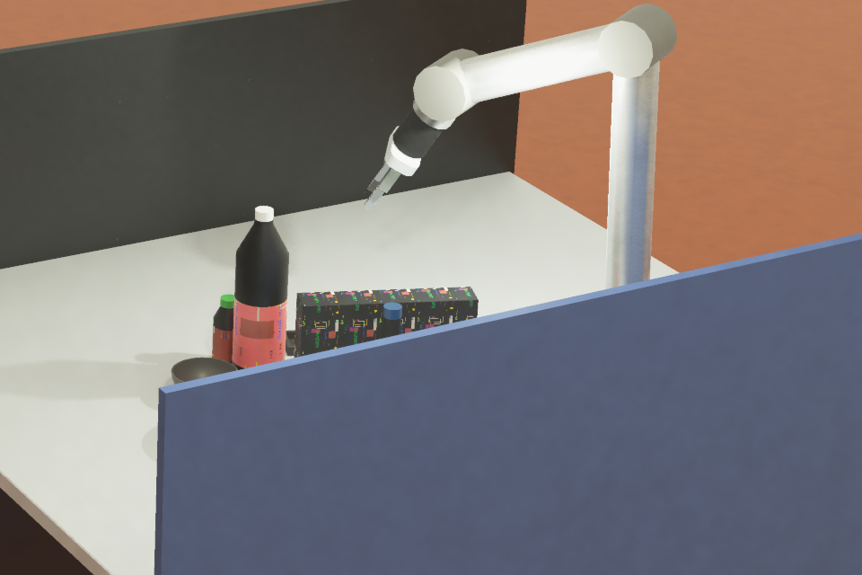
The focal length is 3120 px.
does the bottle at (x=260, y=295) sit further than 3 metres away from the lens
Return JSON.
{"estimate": true}
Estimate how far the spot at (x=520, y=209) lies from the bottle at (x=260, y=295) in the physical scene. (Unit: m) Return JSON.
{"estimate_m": 1.0}
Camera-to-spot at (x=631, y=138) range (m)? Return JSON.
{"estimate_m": 5.1}
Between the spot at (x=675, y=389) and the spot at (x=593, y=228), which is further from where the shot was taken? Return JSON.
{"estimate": "spot at (x=593, y=228)"}
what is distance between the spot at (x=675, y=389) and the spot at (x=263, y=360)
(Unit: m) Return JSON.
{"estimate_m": 0.7}
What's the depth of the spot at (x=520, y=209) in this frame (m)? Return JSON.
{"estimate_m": 6.0}
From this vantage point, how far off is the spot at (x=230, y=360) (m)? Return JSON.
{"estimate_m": 5.3}
